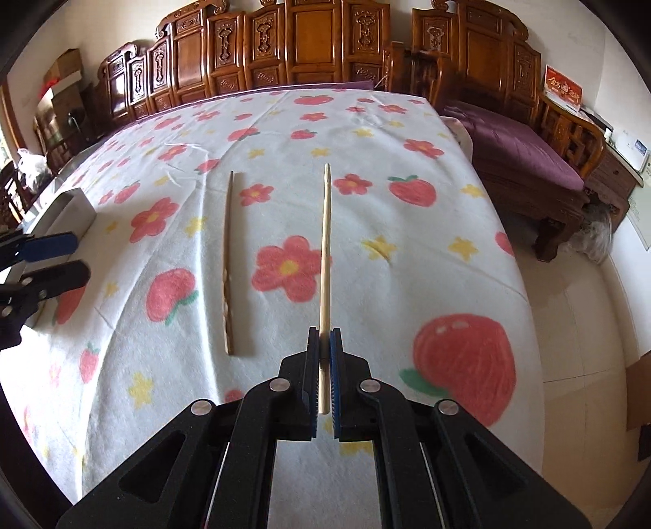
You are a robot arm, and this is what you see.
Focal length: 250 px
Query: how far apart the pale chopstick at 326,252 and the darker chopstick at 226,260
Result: ~82 mm
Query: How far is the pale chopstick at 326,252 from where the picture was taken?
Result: ~153 mm
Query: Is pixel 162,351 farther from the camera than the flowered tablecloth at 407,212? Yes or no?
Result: no
